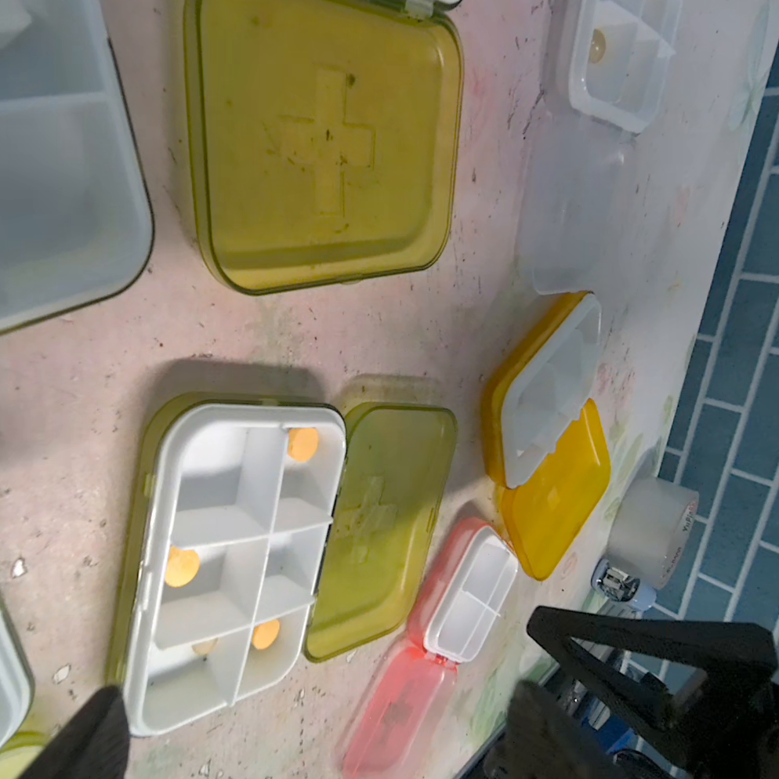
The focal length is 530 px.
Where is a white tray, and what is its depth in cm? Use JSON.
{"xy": [242, 504], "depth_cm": 16.6}
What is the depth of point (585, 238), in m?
0.28
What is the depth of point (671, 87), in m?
0.31
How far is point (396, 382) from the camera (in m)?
0.21
